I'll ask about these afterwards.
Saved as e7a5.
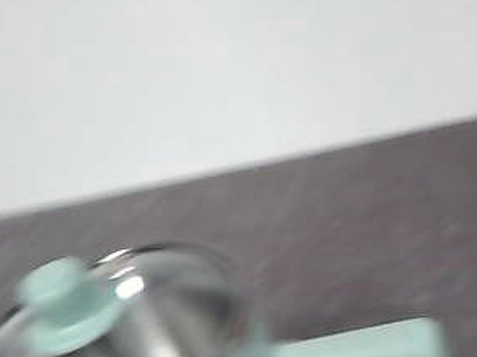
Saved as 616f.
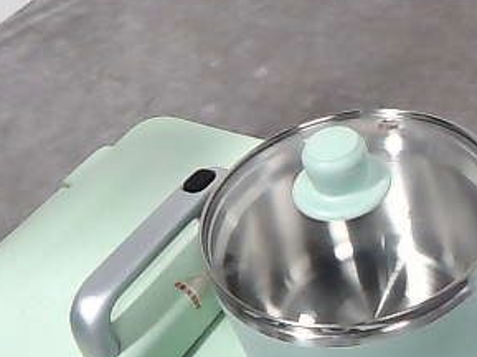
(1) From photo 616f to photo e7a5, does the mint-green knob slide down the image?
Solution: yes
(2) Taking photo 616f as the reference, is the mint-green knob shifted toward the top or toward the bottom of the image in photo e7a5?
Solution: toward the bottom
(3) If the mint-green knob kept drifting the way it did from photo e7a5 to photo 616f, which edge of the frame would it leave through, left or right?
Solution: right
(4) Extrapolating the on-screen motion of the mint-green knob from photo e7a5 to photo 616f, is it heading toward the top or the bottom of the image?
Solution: the top
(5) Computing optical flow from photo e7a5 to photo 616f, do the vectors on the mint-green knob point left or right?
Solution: right
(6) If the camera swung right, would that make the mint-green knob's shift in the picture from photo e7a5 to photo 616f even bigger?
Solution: no
